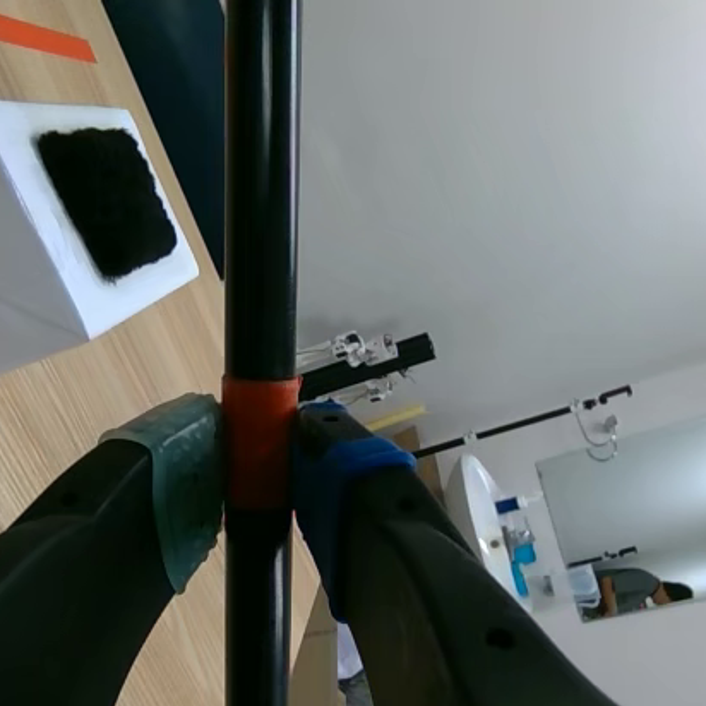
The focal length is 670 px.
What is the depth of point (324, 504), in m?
0.104
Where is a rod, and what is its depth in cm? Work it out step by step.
Location: (259, 206)
Opposite edges: (221, 411), (293, 411)
Size in pixels = 293 - 221 = 72 px
True size: about 1.2 cm
Depth = focal length * true size / size in pixels = 670 * 1.2 / 72 = 11.2 cm
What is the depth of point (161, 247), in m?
0.388
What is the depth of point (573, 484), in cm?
246.1
